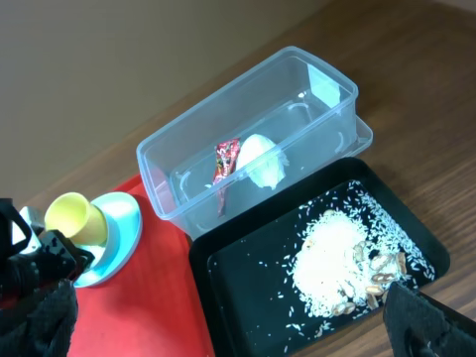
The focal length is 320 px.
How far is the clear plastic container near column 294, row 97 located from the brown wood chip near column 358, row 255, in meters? 0.31
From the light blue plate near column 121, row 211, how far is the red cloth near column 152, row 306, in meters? 0.19
